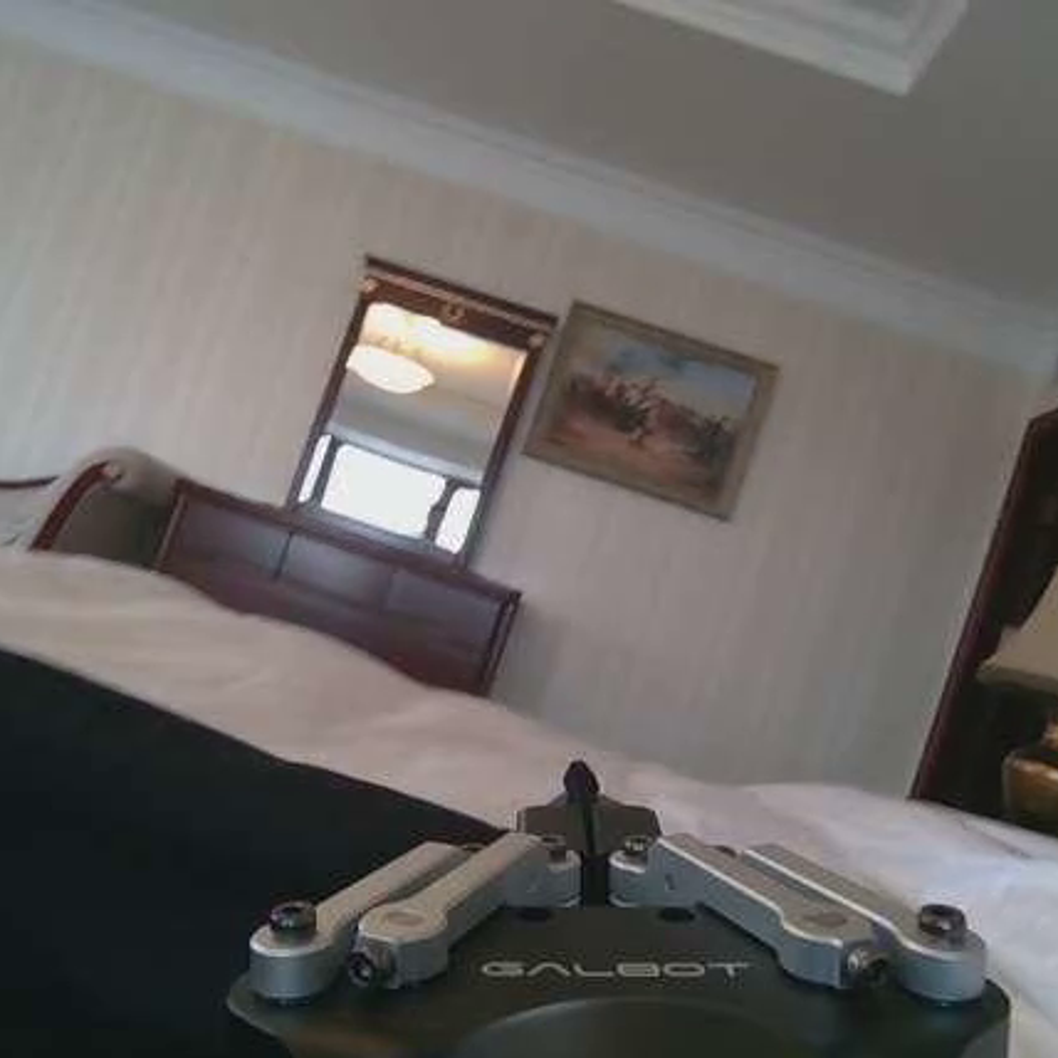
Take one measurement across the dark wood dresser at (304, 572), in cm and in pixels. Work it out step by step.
Physical span ≈ 114.5 cm
Opposite edges: (172, 521), (504, 649)
Span in the image = √((504 - 172)² + (649 - 521)²) = 356 px
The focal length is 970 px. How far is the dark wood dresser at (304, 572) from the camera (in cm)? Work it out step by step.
Depth = focal length · physical span / span in the image = 970 · 114.5 / 356 = 312.0 cm
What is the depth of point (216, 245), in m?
3.622
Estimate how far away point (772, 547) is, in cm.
357.8
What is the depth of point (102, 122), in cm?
364.0
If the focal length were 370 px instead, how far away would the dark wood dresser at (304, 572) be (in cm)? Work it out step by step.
Depth = focal length · physical span / span in the image = 370 · 114.5 / 356 = 119.0 cm
